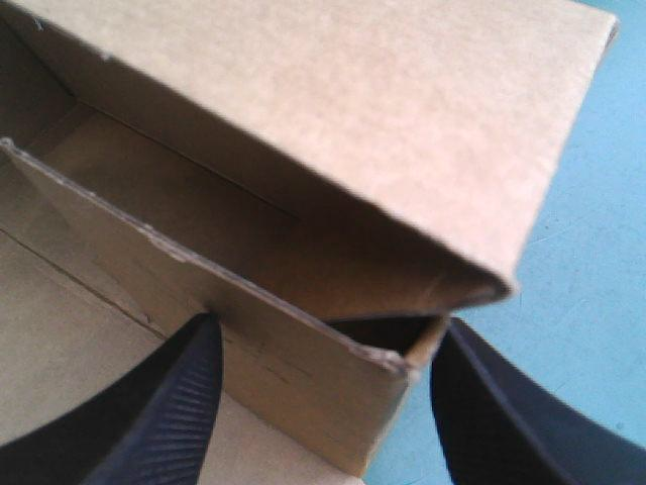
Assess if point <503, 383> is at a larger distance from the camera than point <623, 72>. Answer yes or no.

no

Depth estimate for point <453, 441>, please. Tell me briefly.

About 10 cm.

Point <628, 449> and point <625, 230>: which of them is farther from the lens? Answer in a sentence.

Point <625, 230> lies farther out.

